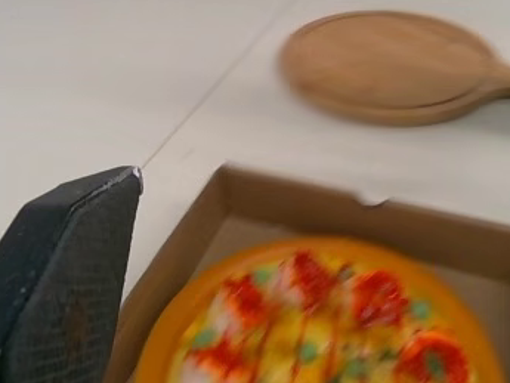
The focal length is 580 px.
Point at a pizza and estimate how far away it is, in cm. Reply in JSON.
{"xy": [317, 371], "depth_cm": 26.2}
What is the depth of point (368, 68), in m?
0.52
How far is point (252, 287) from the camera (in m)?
0.30
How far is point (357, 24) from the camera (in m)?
0.60
